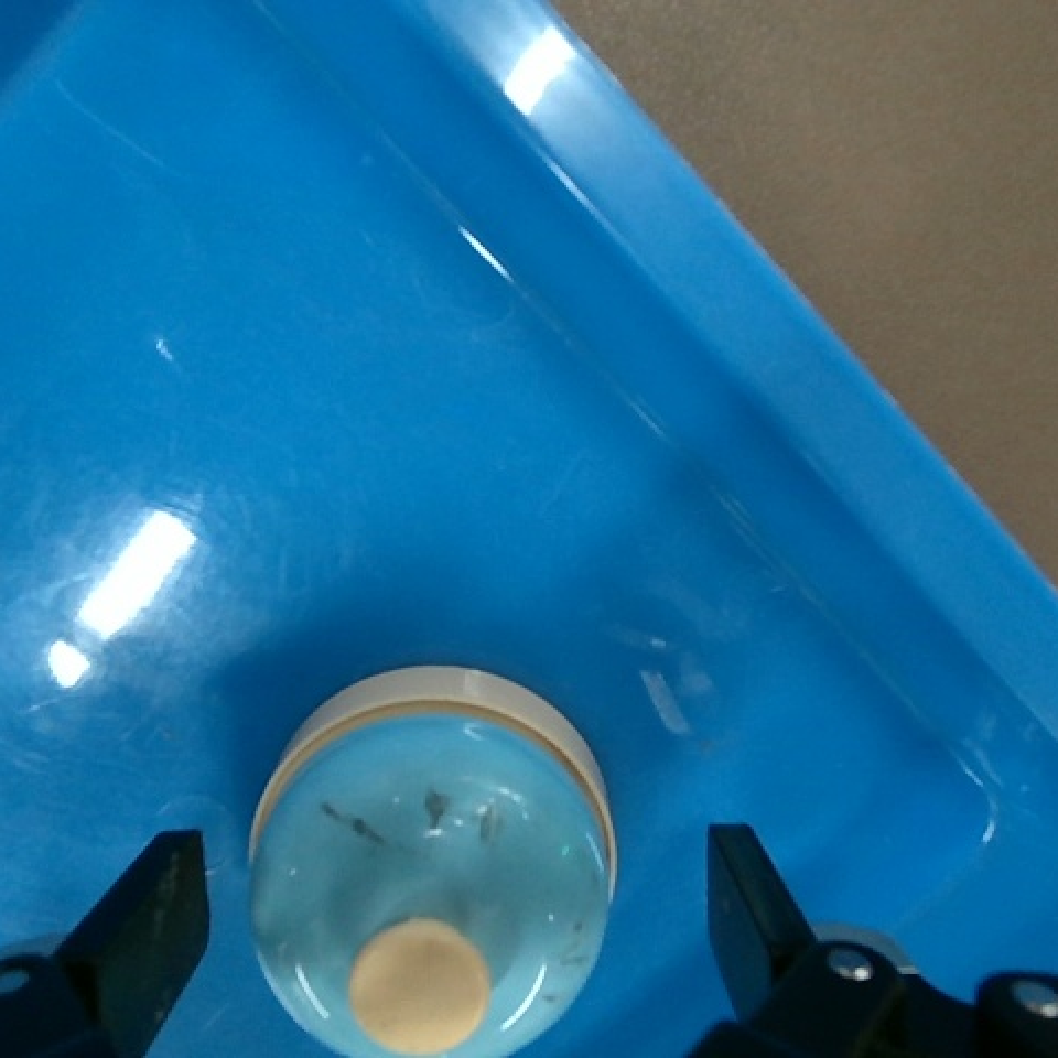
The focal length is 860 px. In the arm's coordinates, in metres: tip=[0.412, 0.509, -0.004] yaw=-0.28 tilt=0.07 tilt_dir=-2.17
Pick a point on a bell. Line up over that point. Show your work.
Bell: pixel (435, 873)
Where the gripper would land: (455, 842)
Gap right in the picture: about 0.000 m
Gap up in the picture: about 0.016 m, ignoring height (the point only appears below the landing spot because of the viewpoint)
Picture right, in the arm's axes = (cos(yaw), sin(yaw)) = (cos(-0.28), sin(-0.28)) = (0.961, -0.276)
Picture up, in the arm's axes = (-sin(yaw), cos(yaw)) = (0.276, 0.961)
Move = gap right * picture right + gap up * picture up = 0.000 * (0.961, -0.276) + 0.016 * (0.276, 0.961) = (0.004, 0.015) m
Goal = tip + move = (0.412, 0.509) + (0.004, 0.015) = (0.416, 0.524) m
Length of the move = sqrt(0.004^2 + 0.015^2) = 0.016 m
Lined up already (within 0.02 m)? 0.016 < 0.02, so yes
